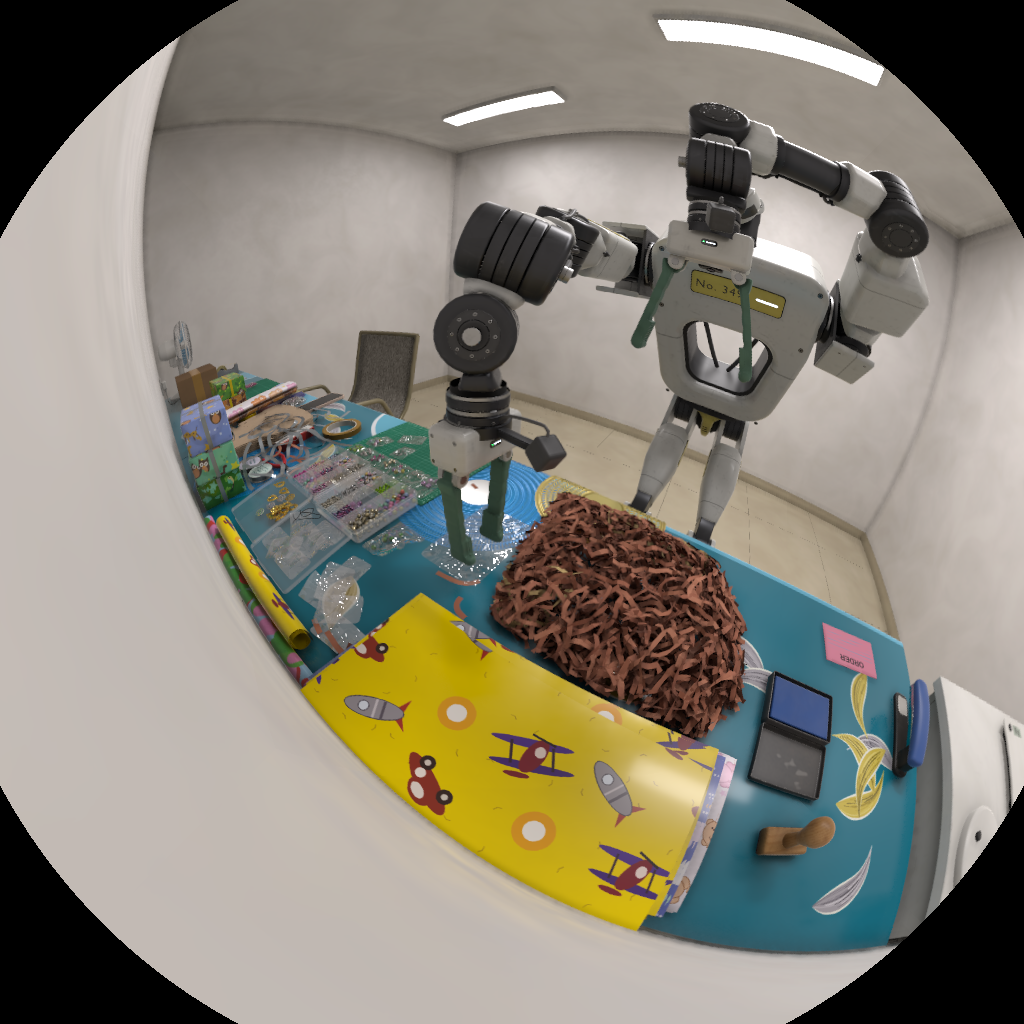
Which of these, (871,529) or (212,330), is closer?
(212,330)

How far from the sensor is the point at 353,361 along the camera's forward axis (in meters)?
2.598

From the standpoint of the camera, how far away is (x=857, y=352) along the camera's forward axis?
0.429m

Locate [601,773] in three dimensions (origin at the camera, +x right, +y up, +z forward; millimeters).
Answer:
(70, -204, 214)

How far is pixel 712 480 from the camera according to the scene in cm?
89.1

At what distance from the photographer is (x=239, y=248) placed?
4.364 feet

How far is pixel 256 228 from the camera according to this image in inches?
52.69

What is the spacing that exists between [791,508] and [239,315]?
423.9 centimetres

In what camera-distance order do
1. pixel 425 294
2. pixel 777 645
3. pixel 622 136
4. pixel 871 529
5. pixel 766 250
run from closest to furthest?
pixel 777 645 → pixel 766 250 → pixel 622 136 → pixel 871 529 → pixel 425 294

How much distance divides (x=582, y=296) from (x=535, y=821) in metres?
3.012

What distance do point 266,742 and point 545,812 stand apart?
0.236 m

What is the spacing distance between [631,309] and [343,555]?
104.94 inches

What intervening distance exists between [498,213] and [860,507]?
3.136 m

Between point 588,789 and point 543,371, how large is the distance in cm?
313.9

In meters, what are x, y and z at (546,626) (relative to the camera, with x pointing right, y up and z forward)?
(0.037, -0.124, 0.363)

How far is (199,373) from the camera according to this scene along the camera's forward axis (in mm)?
984

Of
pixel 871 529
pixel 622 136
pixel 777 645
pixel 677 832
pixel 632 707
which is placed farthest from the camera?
pixel 871 529

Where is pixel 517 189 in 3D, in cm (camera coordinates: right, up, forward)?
(4.8, 279.5, 212.2)

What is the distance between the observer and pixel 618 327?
238.4cm

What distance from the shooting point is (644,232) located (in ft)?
1.901

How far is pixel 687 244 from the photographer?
27.2 cm

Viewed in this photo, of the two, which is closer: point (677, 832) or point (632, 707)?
point (677, 832)

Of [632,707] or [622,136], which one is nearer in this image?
[632,707]
